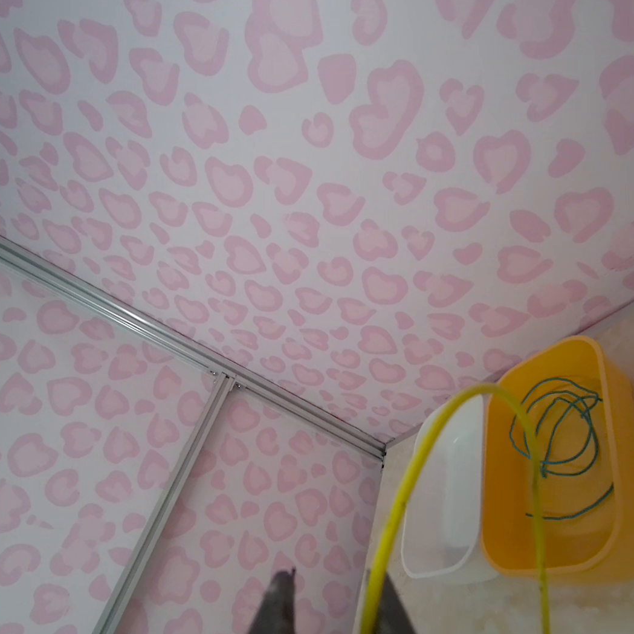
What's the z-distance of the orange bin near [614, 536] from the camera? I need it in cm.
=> about 32.8 cm
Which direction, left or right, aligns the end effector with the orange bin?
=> right
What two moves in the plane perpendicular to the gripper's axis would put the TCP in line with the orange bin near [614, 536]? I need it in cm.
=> right: 23.5 cm; down: 17.8 cm
